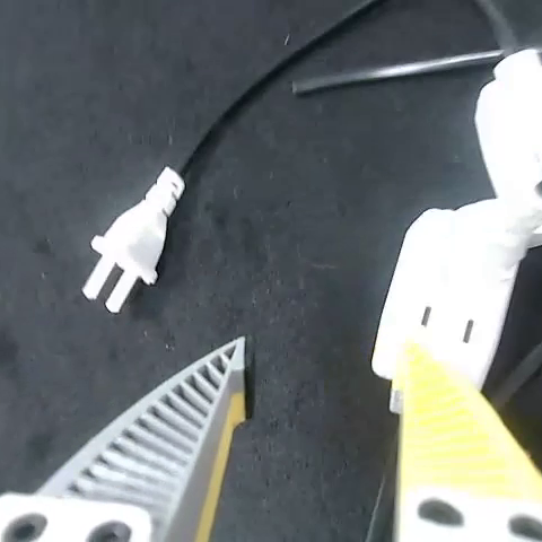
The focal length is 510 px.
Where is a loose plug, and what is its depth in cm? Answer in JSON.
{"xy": [131, 242], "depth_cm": 17.2}
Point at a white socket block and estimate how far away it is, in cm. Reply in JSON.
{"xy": [446, 294], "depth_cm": 14.4}
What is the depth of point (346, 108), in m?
0.176
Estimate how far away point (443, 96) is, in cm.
16.9
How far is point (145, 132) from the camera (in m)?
0.192
